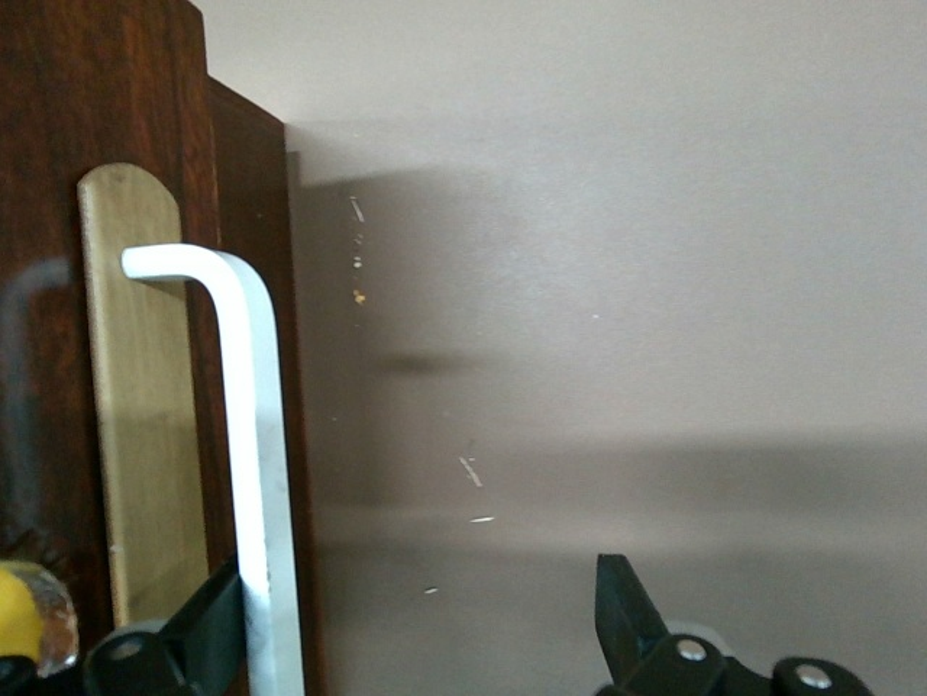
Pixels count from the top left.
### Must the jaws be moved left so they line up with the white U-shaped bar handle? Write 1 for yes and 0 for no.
1

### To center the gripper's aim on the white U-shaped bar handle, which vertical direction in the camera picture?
Up

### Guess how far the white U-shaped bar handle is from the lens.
131 millimeters

